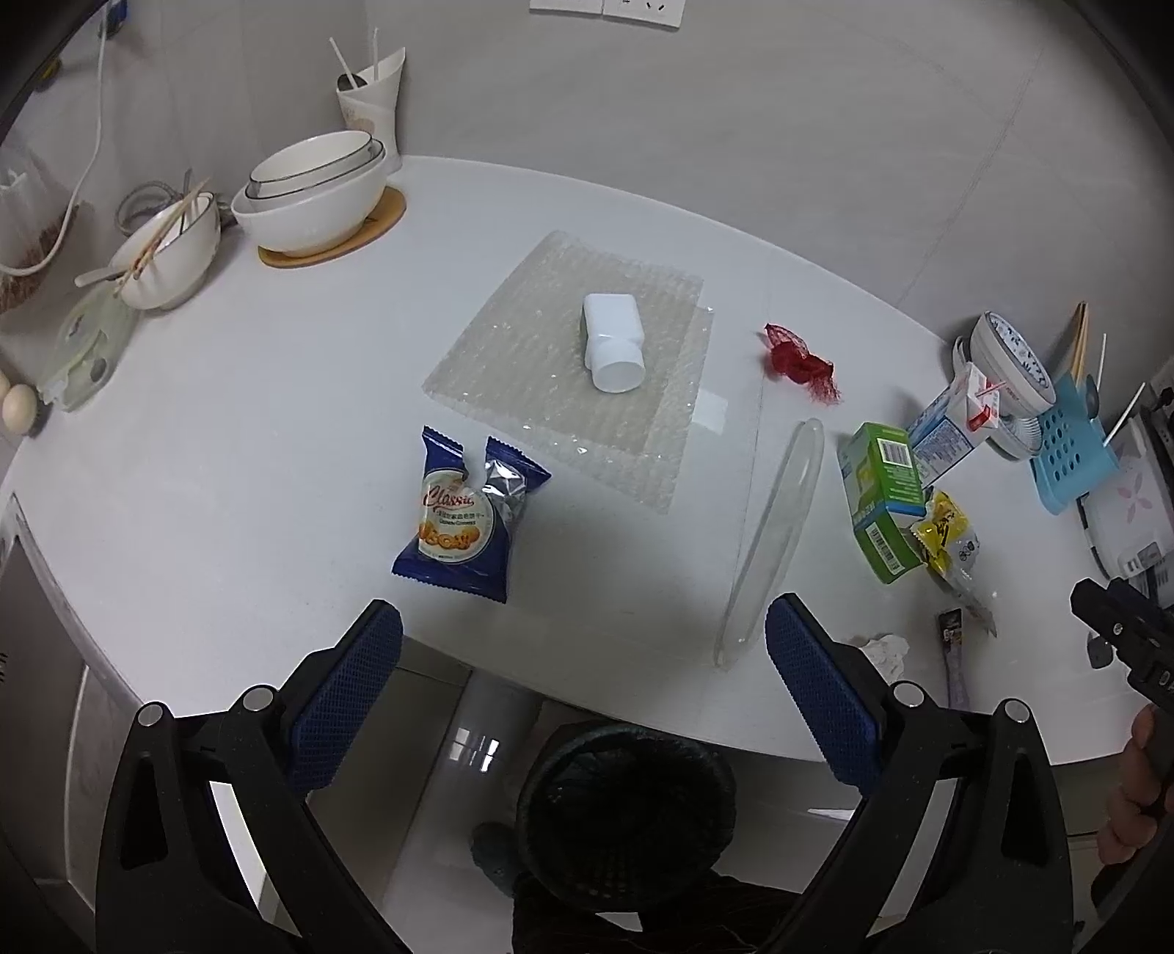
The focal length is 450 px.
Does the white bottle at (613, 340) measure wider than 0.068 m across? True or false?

false

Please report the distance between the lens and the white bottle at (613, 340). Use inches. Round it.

The depth is 12 in.

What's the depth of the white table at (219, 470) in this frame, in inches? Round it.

Around 10 in.

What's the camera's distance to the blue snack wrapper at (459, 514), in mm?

Estimated at 248 mm.

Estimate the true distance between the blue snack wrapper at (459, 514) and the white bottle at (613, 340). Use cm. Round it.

My estimate is 15 cm.

